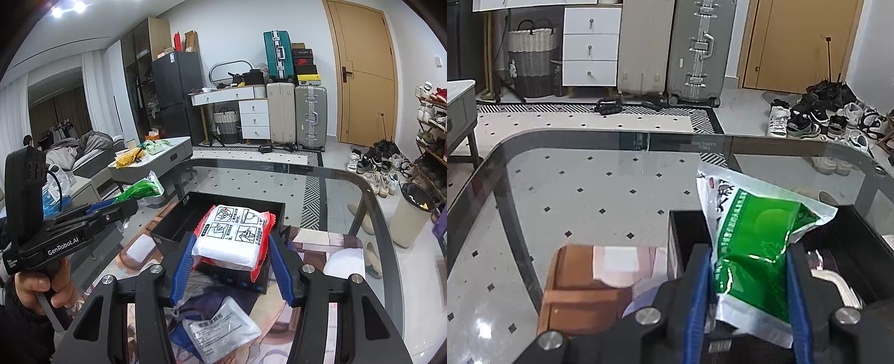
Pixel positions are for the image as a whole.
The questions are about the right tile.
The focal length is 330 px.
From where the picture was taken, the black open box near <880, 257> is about 232 mm away.
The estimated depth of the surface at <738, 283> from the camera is 107 mm.
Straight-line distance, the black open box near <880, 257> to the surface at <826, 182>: 306 mm.
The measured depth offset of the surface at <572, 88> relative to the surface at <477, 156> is 800 mm.
